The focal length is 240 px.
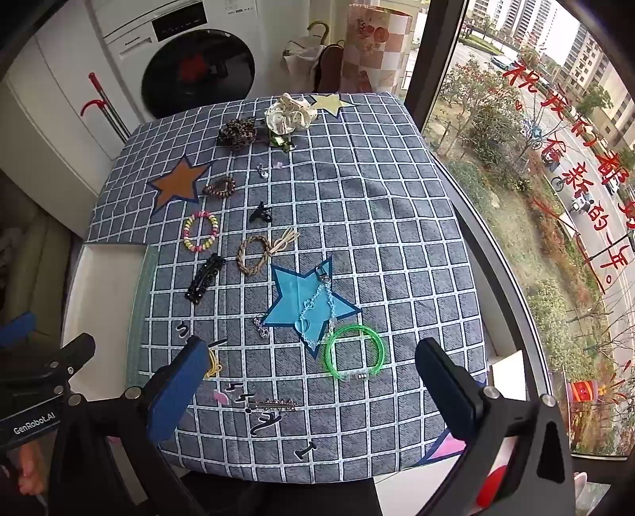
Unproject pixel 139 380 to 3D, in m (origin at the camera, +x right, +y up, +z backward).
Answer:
(-0.267, -0.171, -0.282)

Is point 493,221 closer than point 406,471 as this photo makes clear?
No

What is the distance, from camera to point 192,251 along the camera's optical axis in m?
0.353

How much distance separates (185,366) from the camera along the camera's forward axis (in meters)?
0.085

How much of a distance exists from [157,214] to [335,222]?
324 mm

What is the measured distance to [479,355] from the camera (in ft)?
0.948

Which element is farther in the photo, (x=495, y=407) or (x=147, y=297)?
(x=147, y=297)

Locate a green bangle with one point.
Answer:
(354, 353)

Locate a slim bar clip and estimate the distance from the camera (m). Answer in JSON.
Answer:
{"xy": [274, 405], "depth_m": 0.274}

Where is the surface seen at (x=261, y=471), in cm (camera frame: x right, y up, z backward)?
(-6.7, -27.1, -24.3)

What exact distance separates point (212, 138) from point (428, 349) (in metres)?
0.547

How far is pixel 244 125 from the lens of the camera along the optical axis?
41.0cm

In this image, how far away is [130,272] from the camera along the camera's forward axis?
1.110 ft

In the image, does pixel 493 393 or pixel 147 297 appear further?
pixel 147 297

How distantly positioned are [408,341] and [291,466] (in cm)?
23.6

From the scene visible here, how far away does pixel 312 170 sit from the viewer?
402mm

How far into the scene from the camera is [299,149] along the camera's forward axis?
0.422 m

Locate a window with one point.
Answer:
(536, 199)

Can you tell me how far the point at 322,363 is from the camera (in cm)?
29.8

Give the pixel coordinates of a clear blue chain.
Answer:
(318, 314)

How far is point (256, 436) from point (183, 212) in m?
0.372
